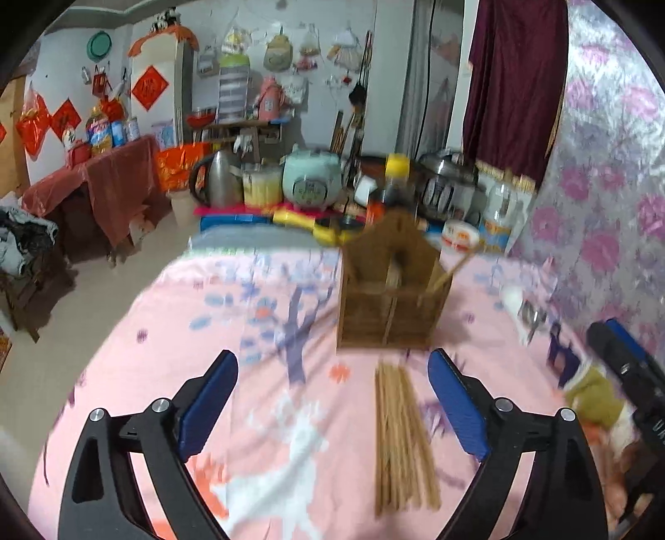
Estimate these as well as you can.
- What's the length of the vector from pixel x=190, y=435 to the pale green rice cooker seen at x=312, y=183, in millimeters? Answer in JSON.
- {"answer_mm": 834}
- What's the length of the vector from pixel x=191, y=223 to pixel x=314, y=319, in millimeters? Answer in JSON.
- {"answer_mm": 1736}
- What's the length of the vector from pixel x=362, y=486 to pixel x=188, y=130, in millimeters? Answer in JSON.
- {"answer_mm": 2522}
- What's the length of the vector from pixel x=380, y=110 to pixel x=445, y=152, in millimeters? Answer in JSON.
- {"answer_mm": 1318}
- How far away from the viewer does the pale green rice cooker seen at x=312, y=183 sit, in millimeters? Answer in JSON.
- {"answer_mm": 804}
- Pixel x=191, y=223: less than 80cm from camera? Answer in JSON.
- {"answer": false}
